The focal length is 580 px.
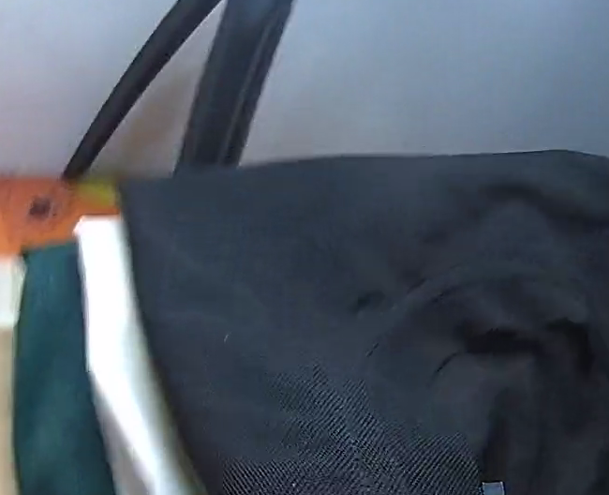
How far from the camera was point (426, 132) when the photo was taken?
360 mm

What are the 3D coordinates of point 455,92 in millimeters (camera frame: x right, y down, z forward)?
(89, -98, 343)

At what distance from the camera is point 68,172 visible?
0.281 m

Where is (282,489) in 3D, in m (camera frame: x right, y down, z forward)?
(-0.005, 0.041, 0.093)

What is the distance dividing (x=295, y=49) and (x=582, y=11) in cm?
19.1

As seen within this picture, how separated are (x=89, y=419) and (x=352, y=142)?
0.246 meters

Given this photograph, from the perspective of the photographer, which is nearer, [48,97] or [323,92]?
[48,97]

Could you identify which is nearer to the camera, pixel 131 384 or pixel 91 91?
pixel 131 384

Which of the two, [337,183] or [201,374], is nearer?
[201,374]

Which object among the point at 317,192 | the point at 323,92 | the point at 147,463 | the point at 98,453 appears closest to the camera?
the point at 147,463

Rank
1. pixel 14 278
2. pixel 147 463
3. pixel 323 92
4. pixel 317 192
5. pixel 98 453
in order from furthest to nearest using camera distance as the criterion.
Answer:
pixel 323 92 → pixel 14 278 → pixel 317 192 → pixel 98 453 → pixel 147 463

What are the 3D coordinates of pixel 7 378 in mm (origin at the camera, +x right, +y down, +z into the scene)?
(-109, 40, 184)

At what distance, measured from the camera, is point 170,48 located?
0.236 m

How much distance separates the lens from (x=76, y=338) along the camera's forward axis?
0.153m

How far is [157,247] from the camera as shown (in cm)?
14.4

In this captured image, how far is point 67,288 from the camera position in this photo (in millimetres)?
165

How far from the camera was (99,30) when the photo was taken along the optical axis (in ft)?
0.746

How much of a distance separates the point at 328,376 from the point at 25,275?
0.114 metres

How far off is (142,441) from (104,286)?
0.048 metres

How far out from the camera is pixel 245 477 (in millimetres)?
95

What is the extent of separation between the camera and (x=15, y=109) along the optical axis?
241mm

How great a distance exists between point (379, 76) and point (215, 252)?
0.204 metres

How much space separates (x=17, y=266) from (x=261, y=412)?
0.547ft
